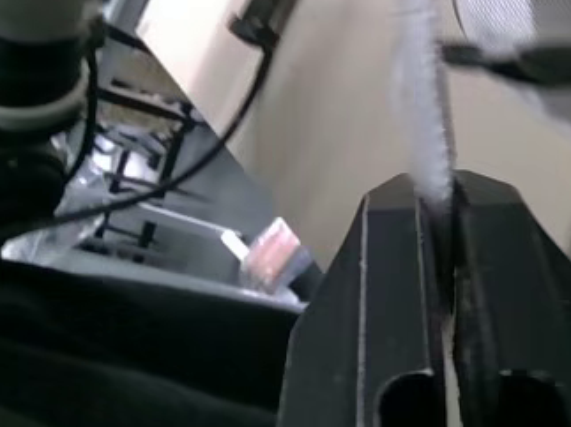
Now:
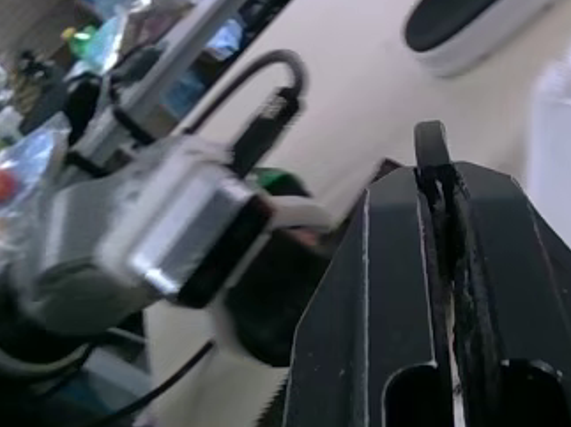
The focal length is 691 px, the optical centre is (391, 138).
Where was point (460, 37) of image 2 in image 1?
out of view
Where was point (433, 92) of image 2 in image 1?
out of view
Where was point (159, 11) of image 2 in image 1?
out of view
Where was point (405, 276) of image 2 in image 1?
on the gripper
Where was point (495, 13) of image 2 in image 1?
out of view
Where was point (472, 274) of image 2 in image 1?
on the gripper
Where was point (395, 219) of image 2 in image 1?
on the gripper
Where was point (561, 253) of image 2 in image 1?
on the gripper
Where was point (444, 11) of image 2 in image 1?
out of view
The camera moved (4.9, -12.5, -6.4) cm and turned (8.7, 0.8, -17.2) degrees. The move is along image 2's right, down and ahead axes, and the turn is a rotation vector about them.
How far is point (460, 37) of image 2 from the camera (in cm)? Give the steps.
In image 1: out of view, so can't triangulate
Depth ≈ 37.9 cm
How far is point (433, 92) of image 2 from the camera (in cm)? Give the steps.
In image 1: out of view, so can't triangulate
Depth ≈ 41.1 cm
